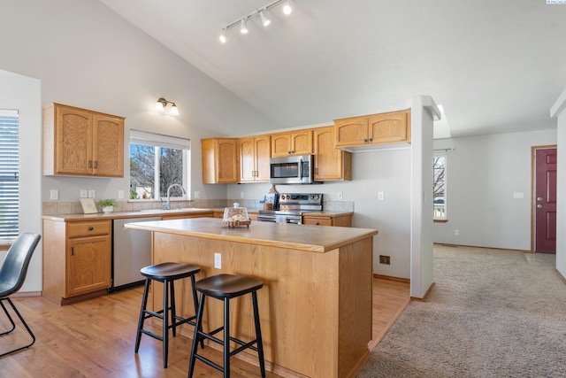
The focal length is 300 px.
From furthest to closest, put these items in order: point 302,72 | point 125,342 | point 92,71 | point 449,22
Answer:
1. point 302,72
2. point 92,71
3. point 449,22
4. point 125,342

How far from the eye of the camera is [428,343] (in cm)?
233

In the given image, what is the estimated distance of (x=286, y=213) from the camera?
428 cm

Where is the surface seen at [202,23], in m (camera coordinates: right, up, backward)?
(-1.06, 2.20, -4.04)

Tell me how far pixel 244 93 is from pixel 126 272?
146 inches

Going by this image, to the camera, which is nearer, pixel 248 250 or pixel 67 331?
pixel 248 250

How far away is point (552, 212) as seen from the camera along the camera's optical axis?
18.5 feet

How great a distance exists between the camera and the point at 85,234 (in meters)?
3.25

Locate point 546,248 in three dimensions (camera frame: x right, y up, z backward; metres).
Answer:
(4.96, -1.12, -5.72)

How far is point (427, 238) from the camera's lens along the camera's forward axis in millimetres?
3504

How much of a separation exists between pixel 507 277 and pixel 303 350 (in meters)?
3.79

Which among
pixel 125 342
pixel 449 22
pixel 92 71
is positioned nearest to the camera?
pixel 125 342

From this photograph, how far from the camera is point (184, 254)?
2518mm

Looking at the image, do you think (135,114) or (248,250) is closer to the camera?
(248,250)

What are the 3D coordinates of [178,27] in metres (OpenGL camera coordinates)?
(-1.46, 2.25, -4.22)

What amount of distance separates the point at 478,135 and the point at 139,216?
21.1ft

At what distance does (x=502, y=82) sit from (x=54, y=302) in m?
6.01

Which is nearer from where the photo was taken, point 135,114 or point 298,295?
point 298,295

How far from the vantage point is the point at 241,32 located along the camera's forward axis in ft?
12.5

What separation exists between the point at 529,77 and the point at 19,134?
6206 millimetres

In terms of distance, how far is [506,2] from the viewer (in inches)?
111

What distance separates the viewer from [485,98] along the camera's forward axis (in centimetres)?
447

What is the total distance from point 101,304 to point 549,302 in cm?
474
